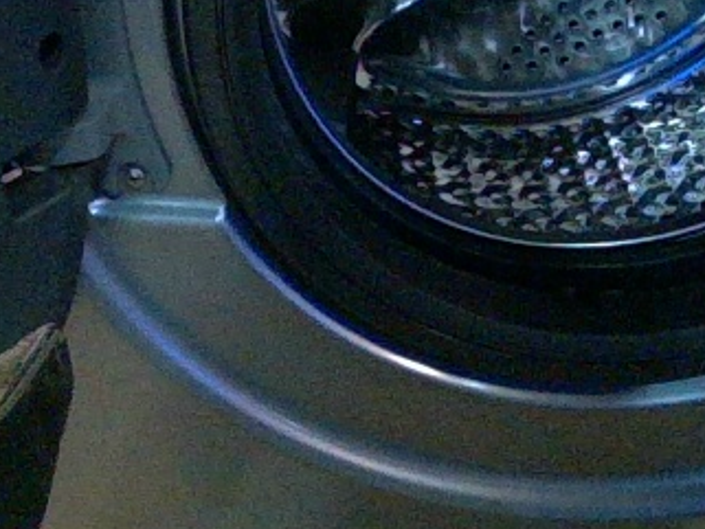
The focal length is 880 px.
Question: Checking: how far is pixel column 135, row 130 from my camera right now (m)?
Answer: It's roughly 0.349 m from the lens.

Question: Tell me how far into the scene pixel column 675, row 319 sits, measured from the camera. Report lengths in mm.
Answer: Somewhere near 433 mm.

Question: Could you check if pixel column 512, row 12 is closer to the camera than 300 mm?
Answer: no

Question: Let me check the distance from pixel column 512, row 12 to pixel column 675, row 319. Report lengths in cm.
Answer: That's roughly 41.7 cm.

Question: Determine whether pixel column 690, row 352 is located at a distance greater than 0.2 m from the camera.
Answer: yes

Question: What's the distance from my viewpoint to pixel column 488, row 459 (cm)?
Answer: Depth: 45.8 cm.

